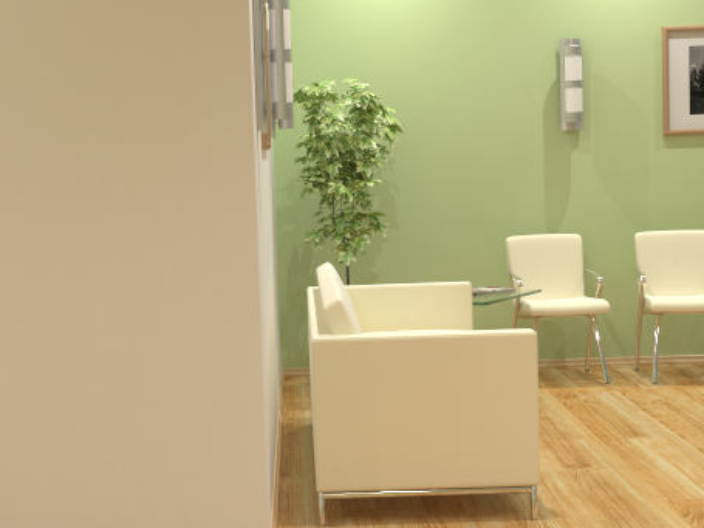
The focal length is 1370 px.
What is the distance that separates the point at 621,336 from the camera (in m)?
9.09

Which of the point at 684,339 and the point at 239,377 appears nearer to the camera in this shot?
the point at 239,377

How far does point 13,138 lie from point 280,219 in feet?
13.9

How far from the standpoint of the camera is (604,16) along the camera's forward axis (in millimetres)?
8913

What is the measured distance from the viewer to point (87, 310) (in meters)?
4.83

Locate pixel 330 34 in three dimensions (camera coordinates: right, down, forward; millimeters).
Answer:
(-142, -1473, 8846)

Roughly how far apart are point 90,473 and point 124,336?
51cm

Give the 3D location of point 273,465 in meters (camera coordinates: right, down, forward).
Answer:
(-0.34, 0.88, 5.96)

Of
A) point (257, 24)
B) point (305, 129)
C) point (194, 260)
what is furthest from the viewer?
point (305, 129)

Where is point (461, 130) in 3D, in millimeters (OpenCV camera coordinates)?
(706, -860, 8931)

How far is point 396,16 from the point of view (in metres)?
8.85

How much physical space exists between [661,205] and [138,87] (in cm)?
506

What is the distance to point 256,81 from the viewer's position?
17.1ft

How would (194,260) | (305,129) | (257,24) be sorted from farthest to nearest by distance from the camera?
(305,129), (257,24), (194,260)

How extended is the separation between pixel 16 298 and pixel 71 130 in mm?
626

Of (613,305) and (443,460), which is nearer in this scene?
(443,460)

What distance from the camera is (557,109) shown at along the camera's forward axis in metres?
8.95

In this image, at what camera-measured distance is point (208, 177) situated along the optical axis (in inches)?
189

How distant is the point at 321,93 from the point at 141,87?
10.8ft

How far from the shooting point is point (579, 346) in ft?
29.8

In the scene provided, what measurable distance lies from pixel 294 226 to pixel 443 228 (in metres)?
0.97

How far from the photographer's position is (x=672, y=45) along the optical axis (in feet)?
29.3

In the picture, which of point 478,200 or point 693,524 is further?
point 478,200
